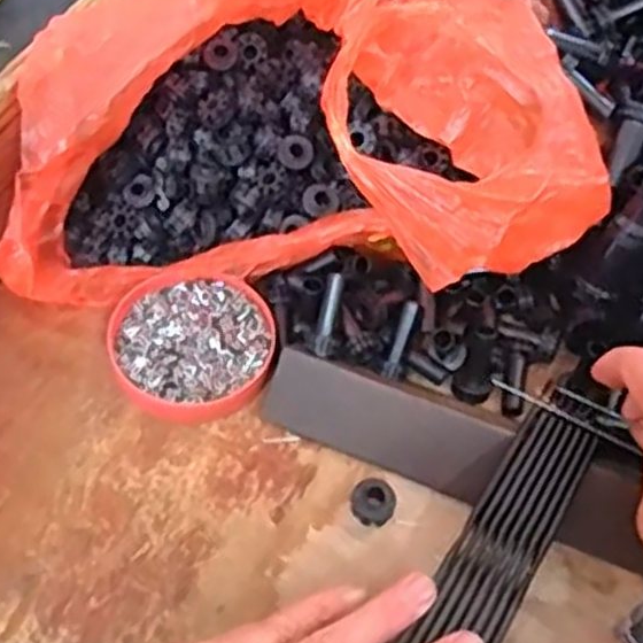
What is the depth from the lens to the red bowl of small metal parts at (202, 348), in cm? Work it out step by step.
Edge pixels: (106, 348), (276, 348)
Physical size parallel to the image plane ≈ 8.4 cm
Size in pixels = 276 - 106 = 170 px
Focal length ≈ 860 px
Distance = focal length · physical size / size in pixels = 860 · 8.4 / 170 = 42.5 cm
